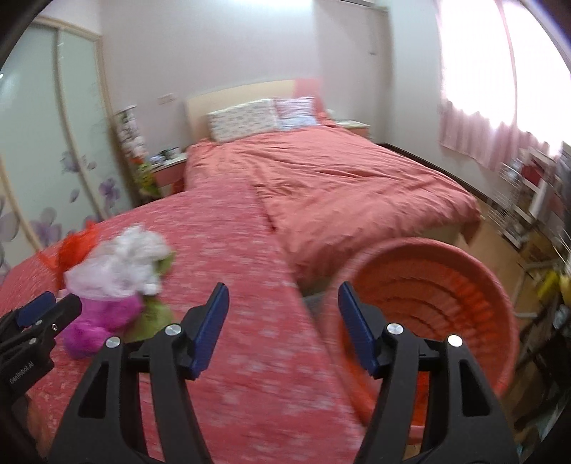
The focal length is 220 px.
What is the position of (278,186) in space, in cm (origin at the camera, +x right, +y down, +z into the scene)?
(-2.9, -22.2, 102.0)

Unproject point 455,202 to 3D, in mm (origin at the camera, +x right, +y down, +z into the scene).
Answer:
(780, -140, 773)

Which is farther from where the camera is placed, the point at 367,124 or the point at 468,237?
the point at 367,124

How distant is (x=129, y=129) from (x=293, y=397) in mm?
2412

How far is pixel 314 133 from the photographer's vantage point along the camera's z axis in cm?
177.4

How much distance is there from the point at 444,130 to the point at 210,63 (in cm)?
255.3

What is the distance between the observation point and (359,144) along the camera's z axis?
148.8 cm

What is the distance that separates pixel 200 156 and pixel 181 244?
1583 millimetres

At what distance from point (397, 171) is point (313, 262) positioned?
77.6 centimetres

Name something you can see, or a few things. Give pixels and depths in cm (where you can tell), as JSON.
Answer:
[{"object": "sliding wardrobe door", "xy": [43, 150]}, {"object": "red quilt", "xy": [339, 186], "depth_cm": 94.8}, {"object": "red slotted basket", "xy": [446, 296], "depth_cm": 28.5}]

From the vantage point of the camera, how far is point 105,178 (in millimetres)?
1467

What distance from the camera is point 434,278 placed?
29.3cm

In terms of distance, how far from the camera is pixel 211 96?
1802mm

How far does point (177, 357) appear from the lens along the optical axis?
61 millimetres

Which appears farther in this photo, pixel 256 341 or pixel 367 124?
pixel 367 124

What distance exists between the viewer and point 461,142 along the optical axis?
5.075 feet

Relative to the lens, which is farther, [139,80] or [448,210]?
[139,80]

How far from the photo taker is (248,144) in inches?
68.31
